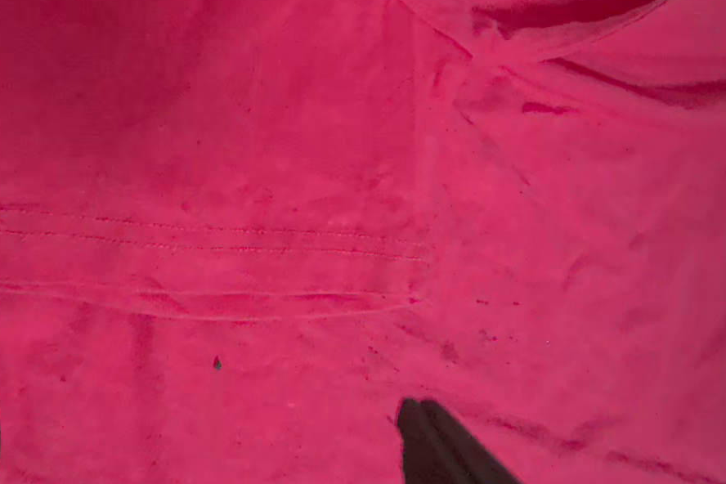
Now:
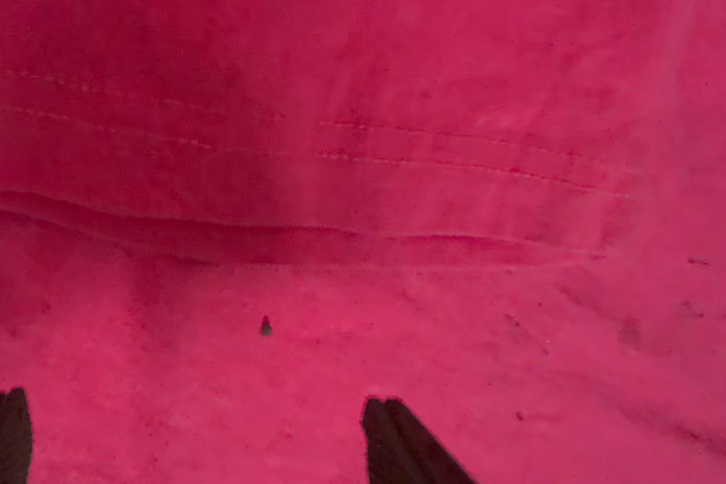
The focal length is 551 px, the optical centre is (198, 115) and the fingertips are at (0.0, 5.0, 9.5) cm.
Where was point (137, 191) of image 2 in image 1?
[139, 278]
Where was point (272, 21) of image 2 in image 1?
[205, 176]
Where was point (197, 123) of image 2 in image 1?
[169, 236]
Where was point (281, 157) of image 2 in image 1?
[217, 252]
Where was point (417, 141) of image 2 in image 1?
[294, 236]
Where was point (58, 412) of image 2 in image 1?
[91, 432]
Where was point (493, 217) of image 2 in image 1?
[346, 280]
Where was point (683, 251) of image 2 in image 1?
[472, 295]
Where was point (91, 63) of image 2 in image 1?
[110, 207]
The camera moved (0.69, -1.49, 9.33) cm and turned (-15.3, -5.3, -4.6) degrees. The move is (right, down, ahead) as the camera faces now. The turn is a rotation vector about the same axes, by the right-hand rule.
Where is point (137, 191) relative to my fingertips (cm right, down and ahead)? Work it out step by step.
Same point in image 1: (139, 278)
Lens distortion: small, but non-square pixels can throw off triangulation
Depth ≈ 11.6 cm
Right of the camera = (x - centre x) * depth / focal length = (137 - 198) * 11.6 / 551 = -1.3 cm
Down from the camera = (y - centre y) * depth / focal length = (191 - 115) * 11.6 / 551 = 1.6 cm
From the fingertips = (right, down, depth) - fingertips = (-1.3, 1.6, 11.6) - (0.0, 5.0, 9.5) = (-1.3, -3.4, 2.1) cm
Would the fingertips close on that exact spot? no
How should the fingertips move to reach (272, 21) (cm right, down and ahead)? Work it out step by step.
Same point in image 1: (205, 176)
Lens distortion: small, but non-square pixels can throw off triangulation
Depth ≈ 11.7 cm
Right of the camera = (x - centre x) * depth / focal length = (272 - 198) * 11.7 / 551 = 1.6 cm
Down from the camera = (y - centre y) * depth / focal length = (21 - 115) * 11.7 / 551 = -2.0 cm
From the fingertips = (right, down, depth) - fingertips = (1.6, -2.0, 11.7) - (0.0, 5.0, 9.5) = (1.6, -7.0, 2.2) cm
Would the fingertips close on that exact spot? no
